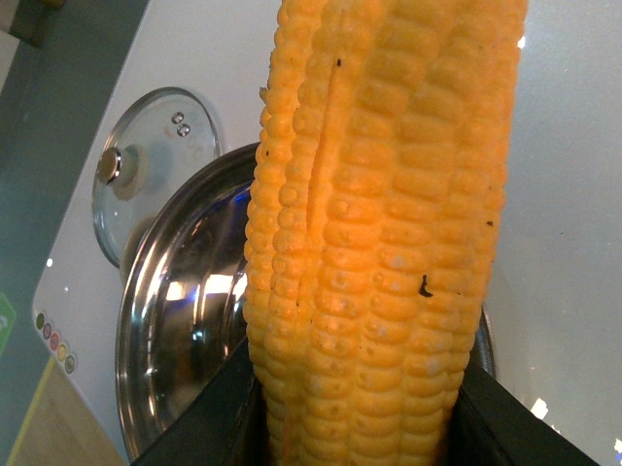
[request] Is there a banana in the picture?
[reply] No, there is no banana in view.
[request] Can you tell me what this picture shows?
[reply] A yellow ear of corn is held up close to the camera above a shiny metal pan, with a clear glass lid lying nearby on a pale surface.
[request] What depth does the camera see point (x=227, y=212) at, in inches? Format: JSON
[reply] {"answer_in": 9.7}
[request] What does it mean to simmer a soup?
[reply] Cooking it just below a boil
